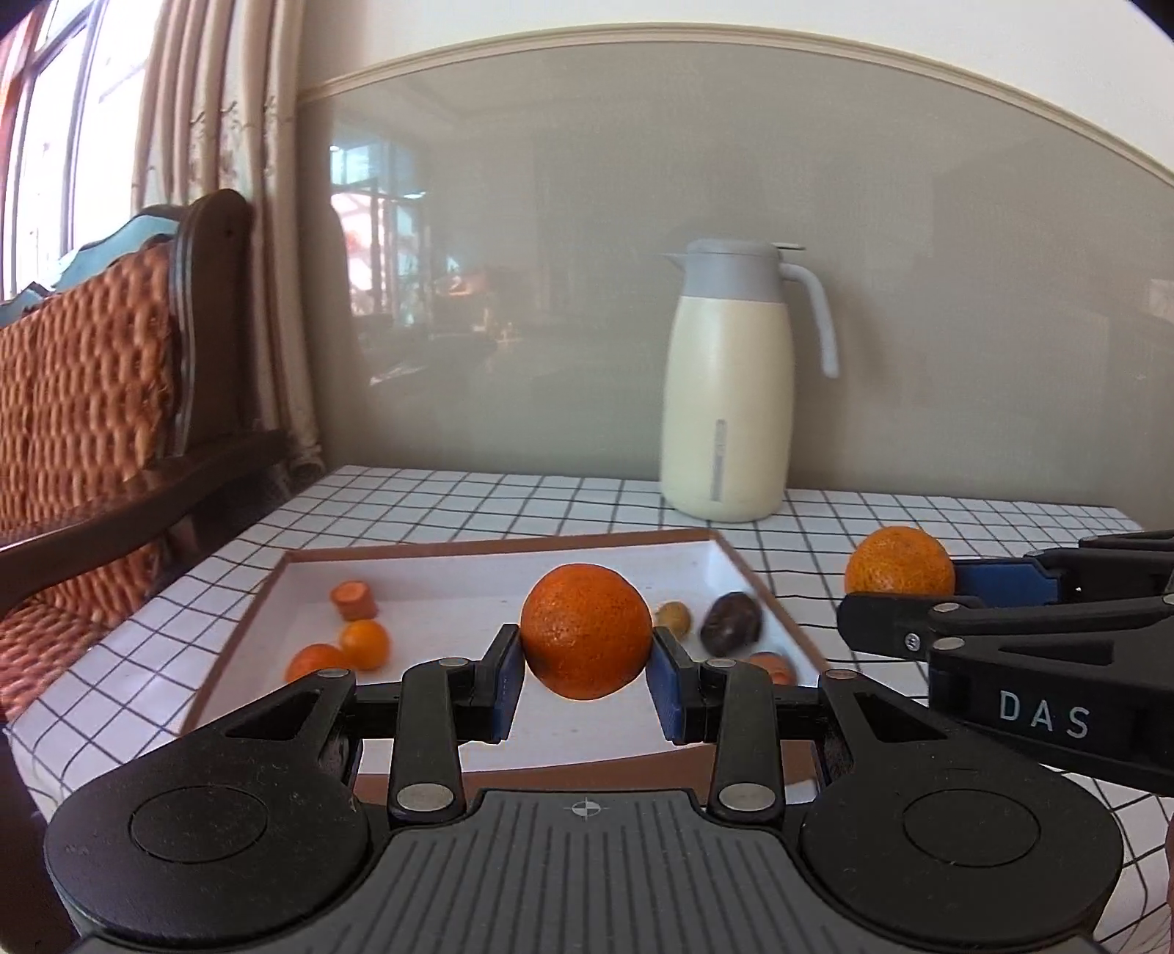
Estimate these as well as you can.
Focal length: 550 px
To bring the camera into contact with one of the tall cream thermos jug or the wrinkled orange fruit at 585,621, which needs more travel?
The tall cream thermos jug
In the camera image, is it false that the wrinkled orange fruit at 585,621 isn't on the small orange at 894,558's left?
Yes
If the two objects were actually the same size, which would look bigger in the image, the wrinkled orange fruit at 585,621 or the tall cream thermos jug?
The wrinkled orange fruit
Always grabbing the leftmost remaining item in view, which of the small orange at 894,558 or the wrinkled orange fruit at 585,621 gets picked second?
The small orange
